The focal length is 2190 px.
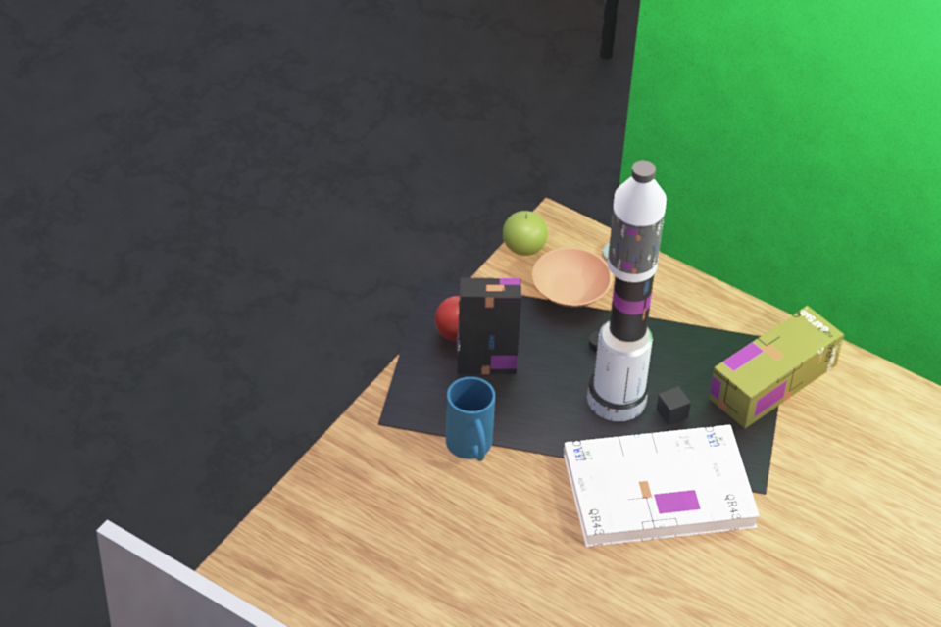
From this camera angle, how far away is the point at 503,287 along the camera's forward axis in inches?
120.89

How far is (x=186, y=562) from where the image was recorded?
3.707m

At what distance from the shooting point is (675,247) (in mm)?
3760

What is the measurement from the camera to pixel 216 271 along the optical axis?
13.695ft

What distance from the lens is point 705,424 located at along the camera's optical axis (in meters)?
3.127

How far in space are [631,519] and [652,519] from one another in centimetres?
2.8

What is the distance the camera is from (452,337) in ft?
10.470

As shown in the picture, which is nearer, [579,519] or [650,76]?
[579,519]

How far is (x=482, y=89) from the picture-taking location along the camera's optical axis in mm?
4558

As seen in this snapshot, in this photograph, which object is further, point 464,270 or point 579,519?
point 464,270

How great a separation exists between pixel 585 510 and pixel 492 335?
302mm

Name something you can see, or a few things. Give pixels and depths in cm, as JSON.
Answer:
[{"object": "cube", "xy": [673, 406], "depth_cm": 310.4}, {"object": "can", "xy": [621, 367], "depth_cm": 303.9}]

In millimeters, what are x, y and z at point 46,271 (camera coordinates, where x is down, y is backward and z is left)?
(-79, -4160, 806)

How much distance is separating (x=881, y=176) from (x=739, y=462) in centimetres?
60.2

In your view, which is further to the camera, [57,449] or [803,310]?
[57,449]

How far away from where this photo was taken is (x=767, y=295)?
370.3cm

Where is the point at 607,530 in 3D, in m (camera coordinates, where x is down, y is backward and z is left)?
(0.294, -2.959, -0.185)

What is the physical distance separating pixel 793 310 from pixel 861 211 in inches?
11.32
